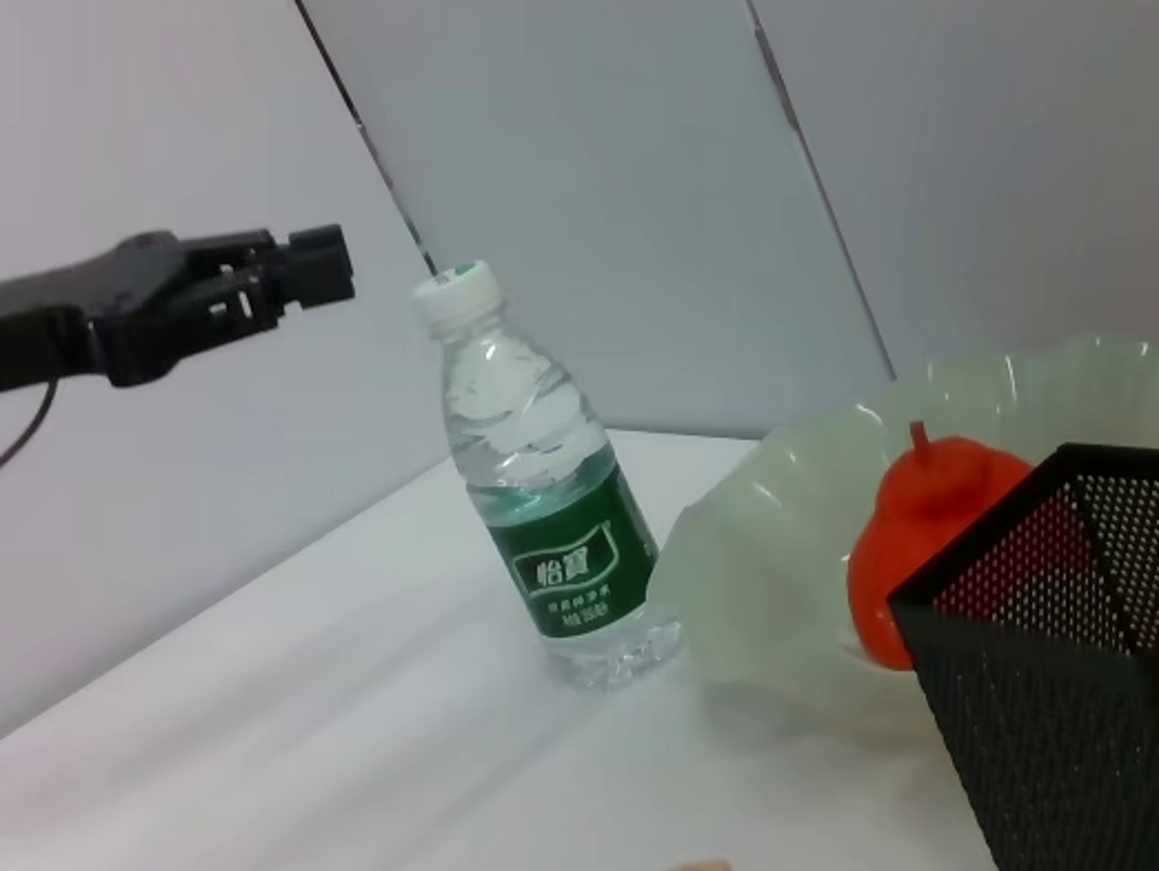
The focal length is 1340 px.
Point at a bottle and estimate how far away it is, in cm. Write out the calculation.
Pixel: (529, 445)
Opposite edges: (475, 506), (608, 440)
Size in the image = sqrt((608 - 475)**2 + (506 - 440)**2) = 148 px
Physical size ~ 5.8 cm
Distance from the camera = focal length * physical size / size in the image = 1340 * 5.8 / 148 = 52.5 cm
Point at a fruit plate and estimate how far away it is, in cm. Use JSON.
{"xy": [758, 552], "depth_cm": 53.5}
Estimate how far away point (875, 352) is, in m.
0.644
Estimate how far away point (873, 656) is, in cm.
46.9
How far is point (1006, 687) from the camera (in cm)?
28.6
